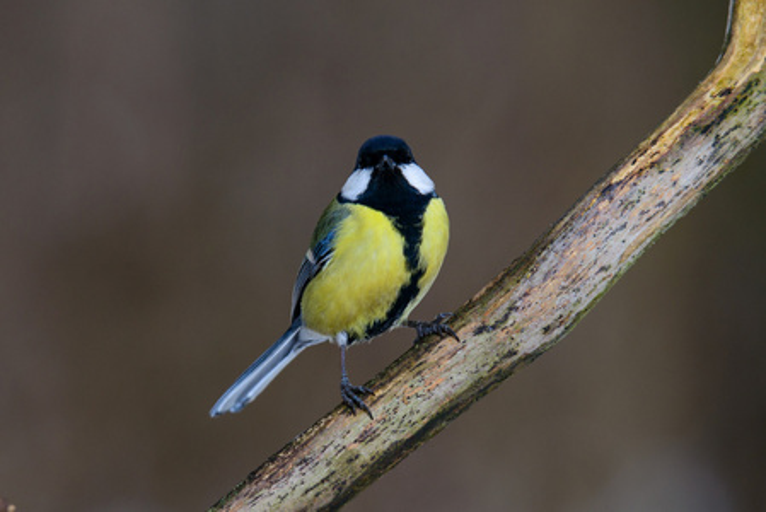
distance camera the bird at (360, 268)
[centimetres] No need to be exact. Number only.
Answer:
47
The spot at (435, 407) is how far from the camera? [centimetres] No need to be exact. Number only.
Answer:
46
What is the direct line distance between the spot at (618, 248) and the bird at (360, 268)? [centimetres] No need to be exact. Number only.
Answer:
10
